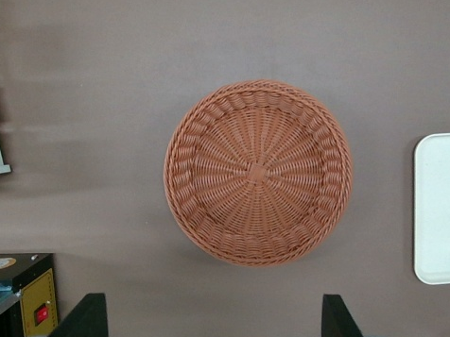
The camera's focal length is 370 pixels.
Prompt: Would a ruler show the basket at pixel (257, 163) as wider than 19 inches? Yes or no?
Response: No

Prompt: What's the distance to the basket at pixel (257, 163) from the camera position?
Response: Roughly 61.0 centimeters

